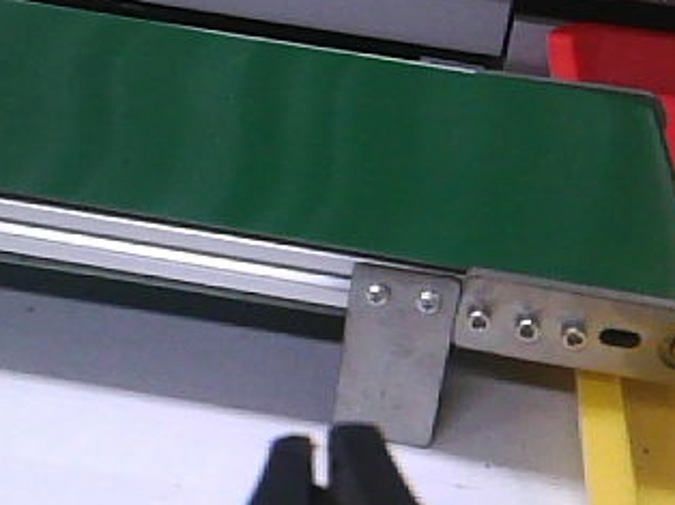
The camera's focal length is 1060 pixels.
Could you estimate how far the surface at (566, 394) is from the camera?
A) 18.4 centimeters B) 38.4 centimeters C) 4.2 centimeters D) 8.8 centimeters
B)

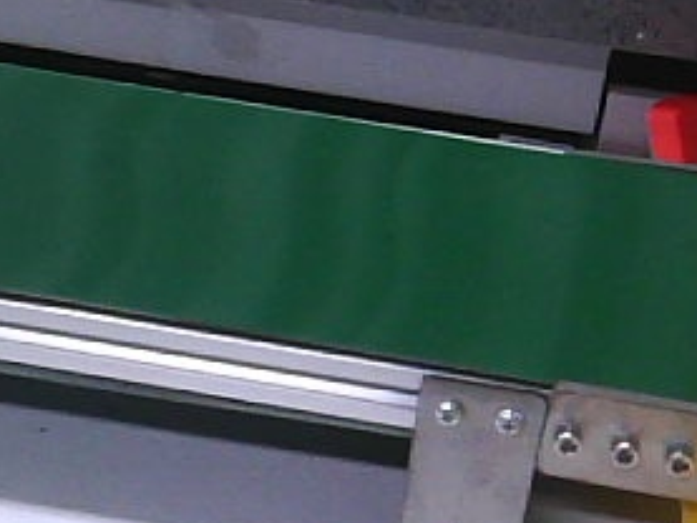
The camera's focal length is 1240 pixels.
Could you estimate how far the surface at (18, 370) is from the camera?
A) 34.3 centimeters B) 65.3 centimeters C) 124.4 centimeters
A)

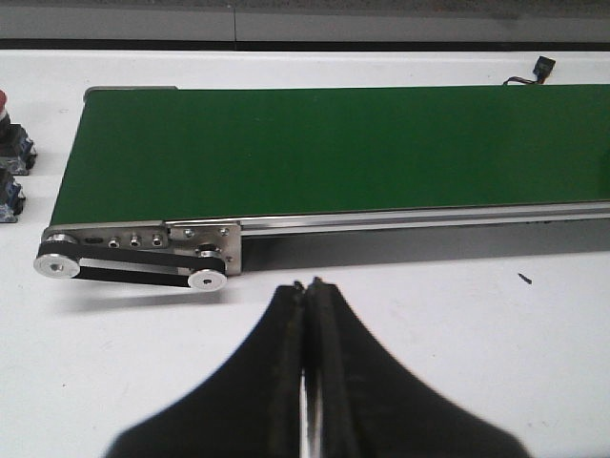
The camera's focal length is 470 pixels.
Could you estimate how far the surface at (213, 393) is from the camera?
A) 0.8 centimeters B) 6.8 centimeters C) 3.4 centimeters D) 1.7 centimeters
B)

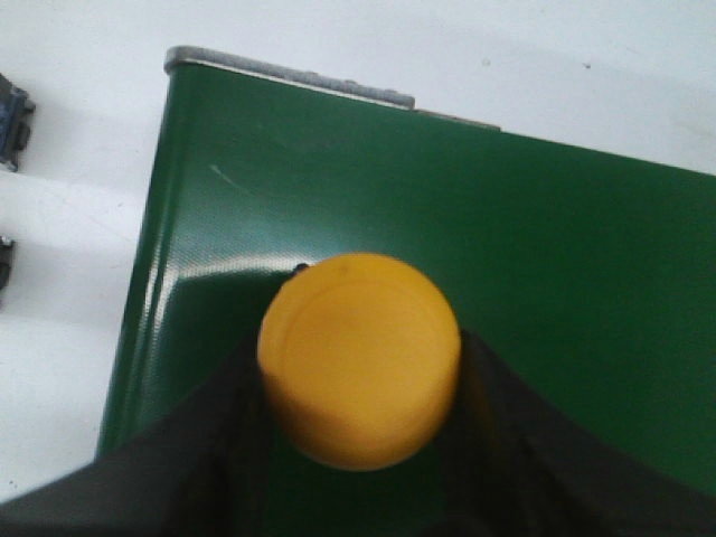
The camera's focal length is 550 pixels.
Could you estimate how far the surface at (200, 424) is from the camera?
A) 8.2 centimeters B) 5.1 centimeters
A)

